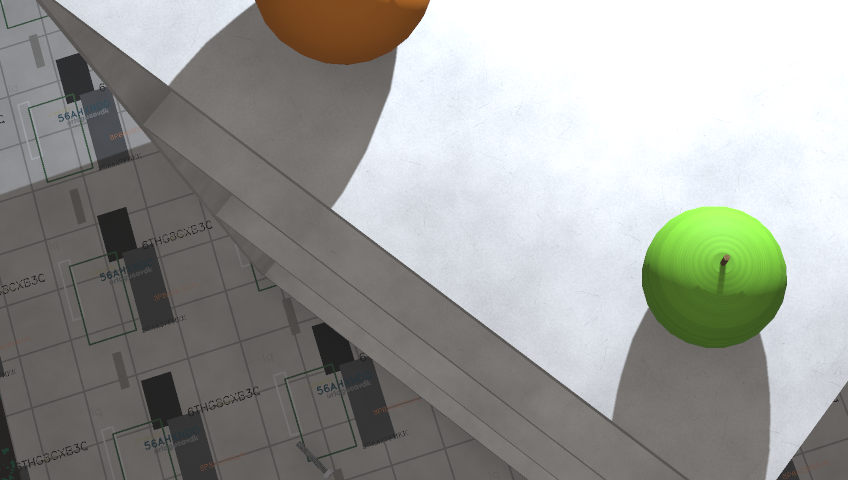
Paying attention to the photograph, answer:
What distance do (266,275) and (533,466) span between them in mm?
316

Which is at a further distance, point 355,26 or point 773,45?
point 773,45

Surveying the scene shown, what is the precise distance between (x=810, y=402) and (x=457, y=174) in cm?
18.8

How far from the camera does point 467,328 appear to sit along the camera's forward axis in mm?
892

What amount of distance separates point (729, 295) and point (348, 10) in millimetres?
201

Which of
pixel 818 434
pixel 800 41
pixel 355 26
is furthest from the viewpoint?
pixel 818 434

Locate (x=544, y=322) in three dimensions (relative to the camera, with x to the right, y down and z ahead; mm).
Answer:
(54, 37, 649)

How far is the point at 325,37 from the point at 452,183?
0.092 meters

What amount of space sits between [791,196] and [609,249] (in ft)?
0.283

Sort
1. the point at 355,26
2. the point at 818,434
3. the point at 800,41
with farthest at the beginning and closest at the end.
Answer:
the point at 818,434 > the point at 800,41 > the point at 355,26

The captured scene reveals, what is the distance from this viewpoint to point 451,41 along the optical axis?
26.84 inches

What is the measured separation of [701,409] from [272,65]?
255mm

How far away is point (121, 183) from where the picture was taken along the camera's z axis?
4.727 feet

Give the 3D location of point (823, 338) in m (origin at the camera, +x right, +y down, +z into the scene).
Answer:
(0.178, 0.044, 0.640)

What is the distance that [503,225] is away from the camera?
66.0cm

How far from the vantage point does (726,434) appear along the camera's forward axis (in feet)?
2.075

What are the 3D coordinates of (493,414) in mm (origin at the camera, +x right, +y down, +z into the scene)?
(54, 136, 1118)

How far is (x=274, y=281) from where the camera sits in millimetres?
1399

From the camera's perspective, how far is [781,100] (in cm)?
66.6

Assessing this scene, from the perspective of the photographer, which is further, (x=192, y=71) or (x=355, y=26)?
(x=192, y=71)

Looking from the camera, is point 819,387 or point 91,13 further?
point 91,13

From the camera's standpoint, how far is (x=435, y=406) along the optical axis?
136.2 centimetres

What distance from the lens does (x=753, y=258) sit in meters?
0.594
